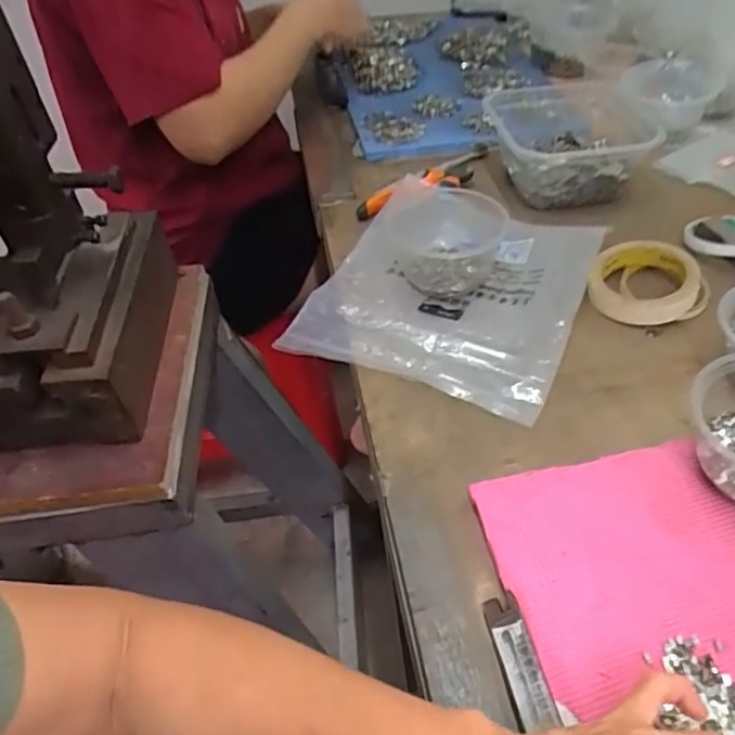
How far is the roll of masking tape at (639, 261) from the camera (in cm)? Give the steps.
Opposite edges: (587, 286), (702, 286)
Actual size: about 10.8 cm
Apparent size = 702 - 587 = 115 px
Focal length: about 630 px
Depth = focal length * actual size / apparent size = 630 * 10.8 / 115 = 59.2 cm
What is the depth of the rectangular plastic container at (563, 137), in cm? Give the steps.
Opposite edges: (497, 137), (666, 137)
Actual size: about 20.3 cm
Apparent size = 666 - 497 = 169 px
Depth = focal length * actual size / apparent size = 630 * 20.3 / 169 = 75.7 cm
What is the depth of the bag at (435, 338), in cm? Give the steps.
Opposite edges: (309, 296), (556, 371)
Actual size: about 24.3 cm
Apparent size = sqrt((556 - 309)^2 + (371 - 296)^2) = 258 px
Depth = focal length * actual size / apparent size = 630 * 24.3 / 258 = 59.3 cm
